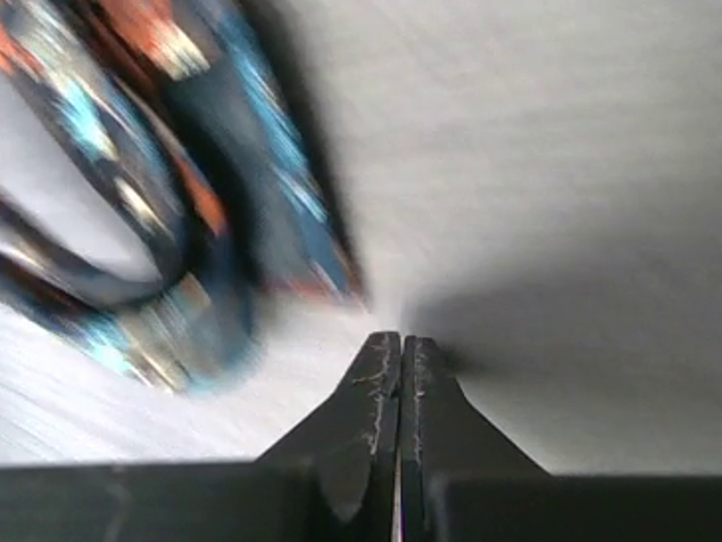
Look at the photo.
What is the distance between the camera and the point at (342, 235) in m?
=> 0.159
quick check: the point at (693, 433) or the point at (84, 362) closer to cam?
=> point at (693, 433)
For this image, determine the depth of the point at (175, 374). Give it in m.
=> 0.187
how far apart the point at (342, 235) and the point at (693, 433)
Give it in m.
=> 0.077
